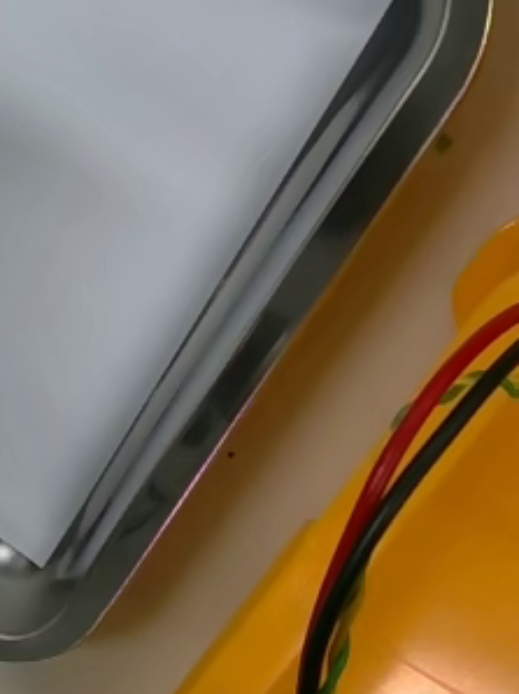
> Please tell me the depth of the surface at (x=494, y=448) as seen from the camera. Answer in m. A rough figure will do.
0.26 metres
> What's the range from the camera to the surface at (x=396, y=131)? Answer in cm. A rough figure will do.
21 centimetres
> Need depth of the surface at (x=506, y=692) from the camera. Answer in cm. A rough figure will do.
29 centimetres
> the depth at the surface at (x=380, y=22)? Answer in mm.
220 millimetres
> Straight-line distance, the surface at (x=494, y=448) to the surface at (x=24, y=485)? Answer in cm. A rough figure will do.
15 centimetres
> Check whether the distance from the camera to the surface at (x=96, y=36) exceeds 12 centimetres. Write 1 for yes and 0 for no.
1
